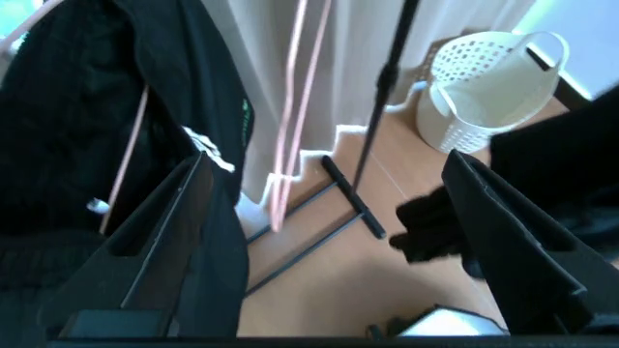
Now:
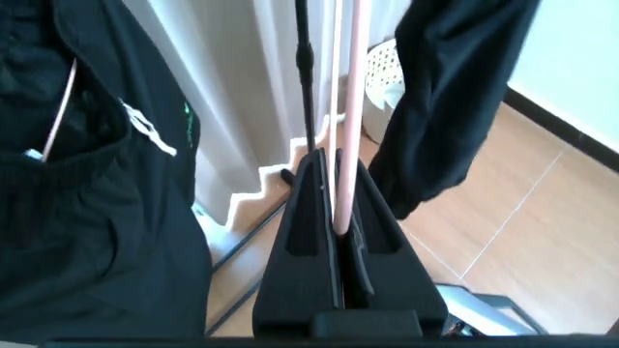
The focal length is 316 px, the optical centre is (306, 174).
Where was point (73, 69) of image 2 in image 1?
[144, 94]
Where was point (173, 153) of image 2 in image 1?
[231, 168]
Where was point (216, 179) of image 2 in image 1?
[257, 160]
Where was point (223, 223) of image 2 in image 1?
[258, 202]
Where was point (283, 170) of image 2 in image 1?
[325, 157]
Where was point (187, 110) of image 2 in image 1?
[245, 107]
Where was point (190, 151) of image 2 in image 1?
[242, 149]
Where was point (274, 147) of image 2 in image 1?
[320, 133]
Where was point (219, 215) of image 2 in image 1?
[255, 194]
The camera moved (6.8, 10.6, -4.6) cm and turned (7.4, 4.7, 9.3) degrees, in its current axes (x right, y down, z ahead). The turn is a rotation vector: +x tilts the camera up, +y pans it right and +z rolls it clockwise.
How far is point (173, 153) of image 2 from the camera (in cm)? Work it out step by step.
Same point in image 1: (231, 168)
Lens distortion: small
Corrected for the turn = (231, 168) rotated by (-7.4, -4.7, -9.3) degrees = (206, 224)
Shift in y = 224 - 153 = 71 px
Pixels from centre = 224 - 174 = 50 px
Depth = (focal length · move down - pixels from centre · move ahead) / shift = (316 · 10.6 - 50 · (-4.6)) / 71 = (3349.6 - (-230)) / 71 = 3579.6 / 71 = 50.4 cm
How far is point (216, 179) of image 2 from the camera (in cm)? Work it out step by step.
Same point in image 1: (257, 160)
Lens distortion: small
Corrected for the turn = (257, 160) rotated by (-7.4, -4.7, -9.3) degrees = (232, 211)
Shift in y = 211 - 179 = 32 px
Pixels from centre = 211 - 174 = 37 px
Depth = (focal length · move down - pixels from centre · move ahead) / shift = (316 · 10.6 - 37 · (-4.6)) / 32 = (3349.6 - (-170.2)) / 32 = 3519.8 / 32 = 110.0 cm
